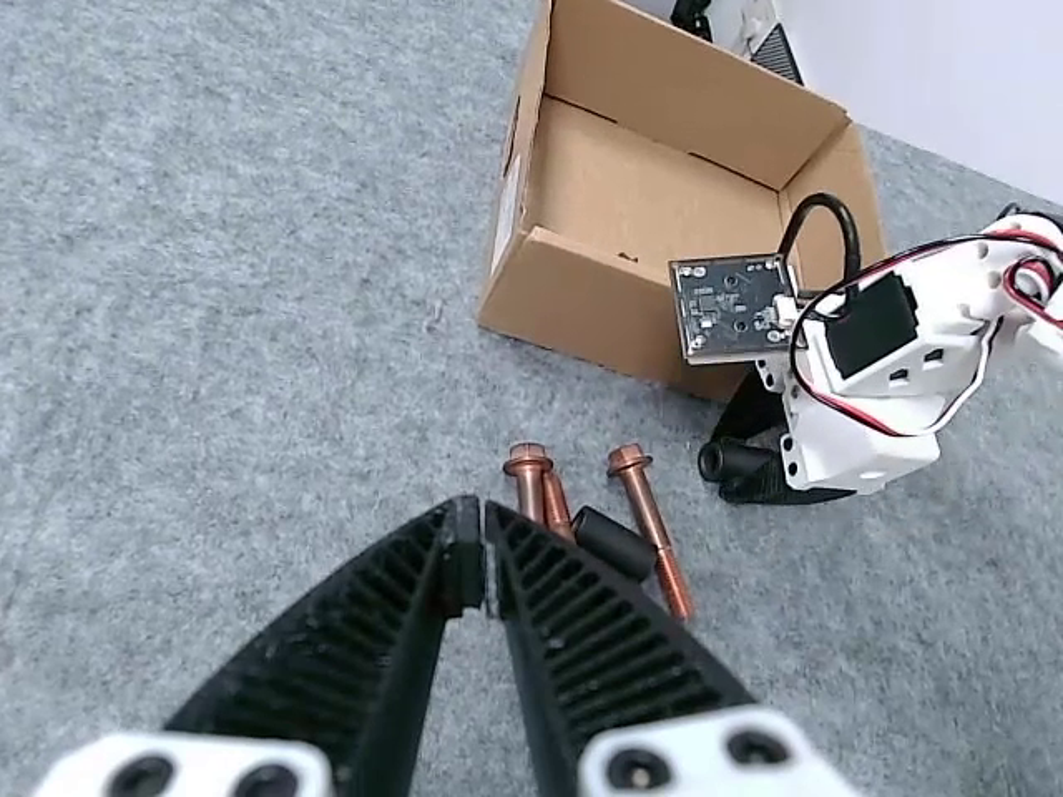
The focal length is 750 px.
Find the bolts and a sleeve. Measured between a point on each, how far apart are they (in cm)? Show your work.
Bolts: at (648, 520), depth ≈ 31.1 cm
Sleeve: at (610, 538), depth ≈ 29.5 cm
Offset in the image plane ≈ 1.8 cm
Depth offset = 31.1 − 29.5 = 1.6 cm
Distance = √(offset in the image plane² + depth offset²) = √(1.8² + 1.6²) = 2.4 cm
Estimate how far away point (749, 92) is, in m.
0.429
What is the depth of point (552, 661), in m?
0.094
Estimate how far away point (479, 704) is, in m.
0.268
